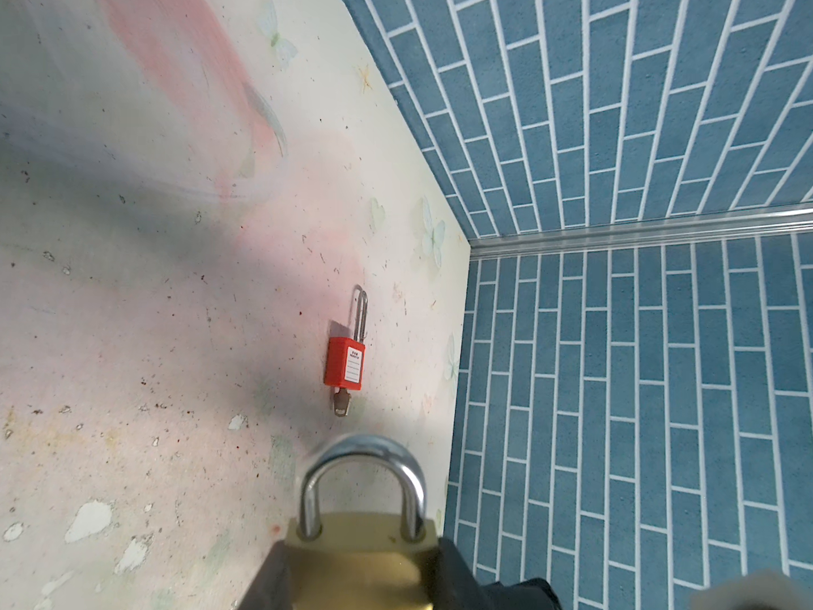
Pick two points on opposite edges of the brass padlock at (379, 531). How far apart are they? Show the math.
Physical span ≈ 3.4 cm
Opposite edges: (290, 523), (437, 537)
Span in the image = √((437 − 290)² + (537 − 523)²) = 148 px
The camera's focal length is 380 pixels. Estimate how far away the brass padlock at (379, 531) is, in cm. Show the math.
Distance from the camera = focal length × physical span ÷ span in the image = 380 × 3.4 ÷ 148 = 8.7 cm
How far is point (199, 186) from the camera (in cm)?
25.3
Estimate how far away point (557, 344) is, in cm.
73.6
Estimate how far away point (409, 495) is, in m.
0.086
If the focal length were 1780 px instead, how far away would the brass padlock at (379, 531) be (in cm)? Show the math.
Distance from the camera = focal length × physical span ÷ span in the image = 1780 × 3.4 ÷ 148 = 40.9 cm
